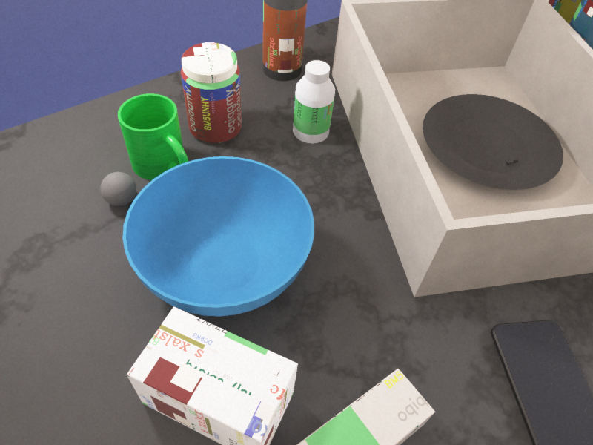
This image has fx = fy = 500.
Question: Which of the spot at [57, 391] and the mug located at [153, 142] is at the greater distance from the camera?
Answer: The mug located at [153, 142]

Question: How far does the bowl located at [219, 235] sit from the plate located at [493, 142] in centimetres?
Answer: 40.3 cm

Question: Which object has the greater depth, the plate located at [493, 142] or the bowl located at [219, 235]?
Answer: The plate

